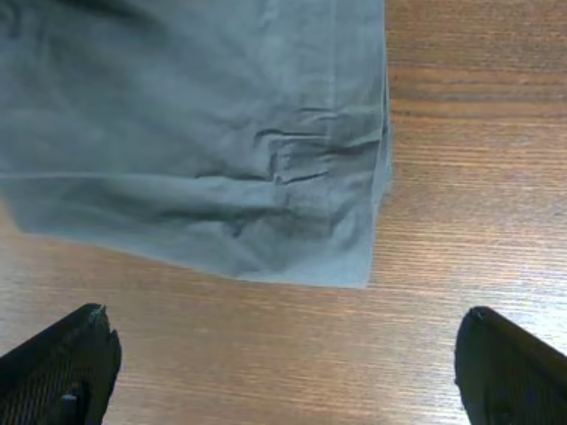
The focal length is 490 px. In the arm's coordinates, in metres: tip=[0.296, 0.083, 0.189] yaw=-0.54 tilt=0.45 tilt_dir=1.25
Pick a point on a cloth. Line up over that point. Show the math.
Cloth: pixel (127, 70)
Where the gripper would land: (320, 218)
Offset right in the picture: about -0.112 m
Offset up in the picture: about 0.083 m
Picture right, in the arm's axes = (cos(yaw), sin(yaw)) = (cos(-0.54), sin(-0.54)) = (0.858, -0.514)
Picture up, in the arm's axes = (-sin(yaw), cos(yaw)) = (0.514, 0.858)
Move = offset right * picture right + offset up * picture up = -0.112 * (0.858, -0.514) + 0.083 * (0.514, 0.858) = (-0.053, 0.129) m
Goal = tip + move = (0.296, 0.083) + (-0.053, 0.129) = (0.243, 0.212) m
Length of the move = sqrt((-0.053)^2 + 0.129^2) = 0.139 m
Already lined up (within 0.02 m)? 0.139 >= 0.02, so no
